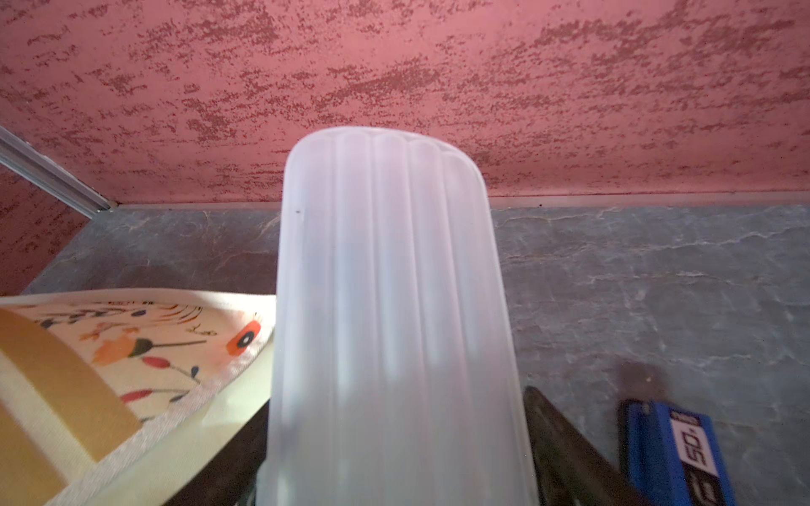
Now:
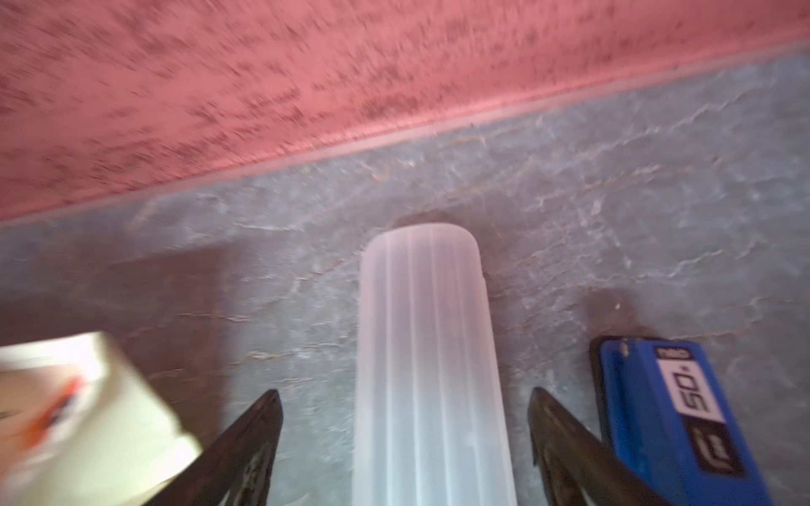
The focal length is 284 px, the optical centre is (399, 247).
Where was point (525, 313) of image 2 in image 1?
[566, 365]
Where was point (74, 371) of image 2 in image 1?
[254, 318]
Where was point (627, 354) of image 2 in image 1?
[647, 413]
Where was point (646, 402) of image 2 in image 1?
[657, 451]
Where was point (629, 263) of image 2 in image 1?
[664, 347]
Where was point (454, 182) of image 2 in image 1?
[520, 249]
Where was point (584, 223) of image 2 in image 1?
[628, 305]
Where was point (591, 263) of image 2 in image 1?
[629, 339]
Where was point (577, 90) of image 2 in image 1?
[636, 196]
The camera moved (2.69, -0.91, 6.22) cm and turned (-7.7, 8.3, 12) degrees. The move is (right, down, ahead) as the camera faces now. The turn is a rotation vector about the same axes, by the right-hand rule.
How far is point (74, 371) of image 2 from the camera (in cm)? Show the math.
Match in image 1: (254, 318)
Lens distortion: small
With the camera's turn undone = (254, 318) rotated by (7.7, -8.3, -12) degrees = (219, 317)
Disparity in x = 219 − 74 = 145 px
Pixels from centre = 219 − 399 = -180 px
Depth = (focal length × move right − pixels from centre × move ahead) / disparity = (284 × 2.69 − (-180) × 6.22) / 145 = (763.96 − (-1119.6)) / 145 = 1883.56 / 145 = 13.0 cm
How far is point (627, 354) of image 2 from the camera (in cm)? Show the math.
Match in image 1: (647, 413)
Lens distortion: small, but non-square pixels can throw off triangulation
Estimated depth ≈ 12.6 cm
